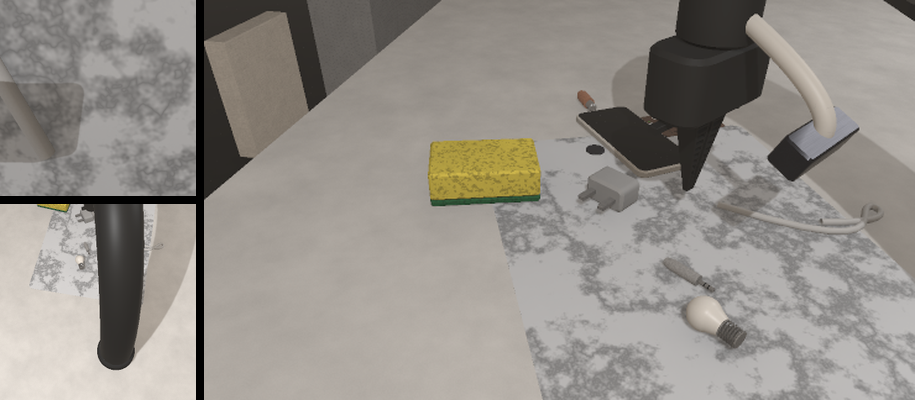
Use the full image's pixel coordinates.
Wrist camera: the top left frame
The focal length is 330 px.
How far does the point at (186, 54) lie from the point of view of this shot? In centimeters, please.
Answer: 10
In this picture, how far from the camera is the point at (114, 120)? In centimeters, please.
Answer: 12
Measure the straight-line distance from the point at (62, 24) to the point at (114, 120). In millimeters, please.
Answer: 38
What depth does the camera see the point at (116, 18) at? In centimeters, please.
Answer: 10
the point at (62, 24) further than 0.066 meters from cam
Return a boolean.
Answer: true
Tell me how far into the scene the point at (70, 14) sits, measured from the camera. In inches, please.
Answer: 4
